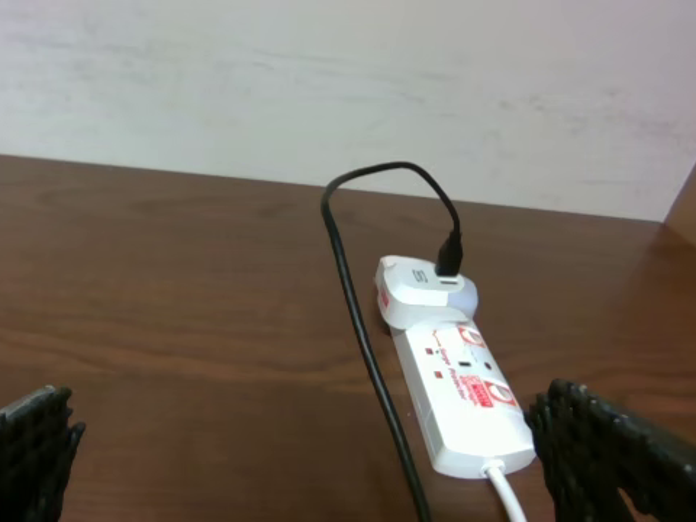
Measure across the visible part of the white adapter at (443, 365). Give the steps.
Actual size ≈ 6.0 cm
Endpoints: (405, 379), (488, 351)
Size in pixels = √((488 - 405)² + (379 - 351)²) = 88 px
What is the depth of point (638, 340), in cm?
39.8
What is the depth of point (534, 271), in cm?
47.7
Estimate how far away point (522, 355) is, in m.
0.363
